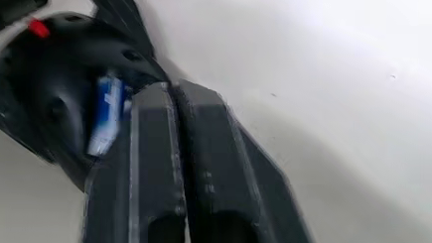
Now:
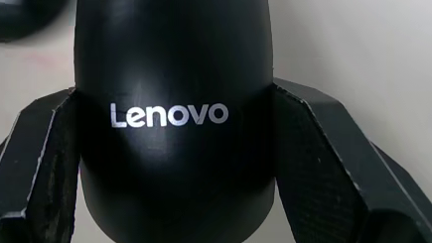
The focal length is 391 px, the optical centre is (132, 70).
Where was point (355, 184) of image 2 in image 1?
on the gripper
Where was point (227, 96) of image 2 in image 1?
moved
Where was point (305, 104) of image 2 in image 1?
on the gripper
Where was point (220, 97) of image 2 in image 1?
moved
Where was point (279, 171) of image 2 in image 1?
on the gripper
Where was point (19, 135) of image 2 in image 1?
on the gripper
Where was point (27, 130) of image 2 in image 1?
on the gripper
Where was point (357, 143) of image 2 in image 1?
on the gripper
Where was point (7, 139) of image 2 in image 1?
on the gripper
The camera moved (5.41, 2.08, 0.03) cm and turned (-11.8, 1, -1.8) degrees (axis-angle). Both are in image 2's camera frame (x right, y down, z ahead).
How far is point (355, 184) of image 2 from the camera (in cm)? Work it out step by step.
Same point in image 1: it moves with the camera, so can't triangulate
Depth by eye ~ 5.7 cm
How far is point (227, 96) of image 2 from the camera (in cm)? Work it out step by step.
Same point in image 1: it moved, so can't triangulate
Depth by eye ~ 8.3 cm
